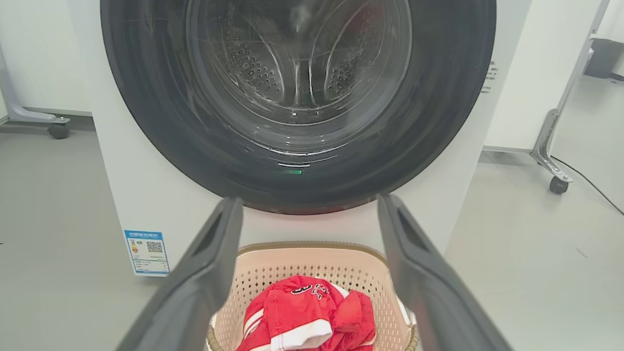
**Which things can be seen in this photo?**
A front-loading washing machine, a basket with red and white clothing, a blue and white label, wheeled stands and two gripper fingers are in view.

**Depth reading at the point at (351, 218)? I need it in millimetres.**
609 millimetres.

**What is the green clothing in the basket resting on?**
The clothing is red and white, not green.

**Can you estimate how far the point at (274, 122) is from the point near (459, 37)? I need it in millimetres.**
279 millimetres.

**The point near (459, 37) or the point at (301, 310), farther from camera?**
The point at (301, 310).

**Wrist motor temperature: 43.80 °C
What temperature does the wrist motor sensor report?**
The wrist motor temperature is 43.80 °C.

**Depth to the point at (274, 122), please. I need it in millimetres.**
539 millimetres.

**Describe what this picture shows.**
A robot gripper's two fingers point toward a basket of red and white clothing in front of a white washing machine with a round, dark-rimmed door.

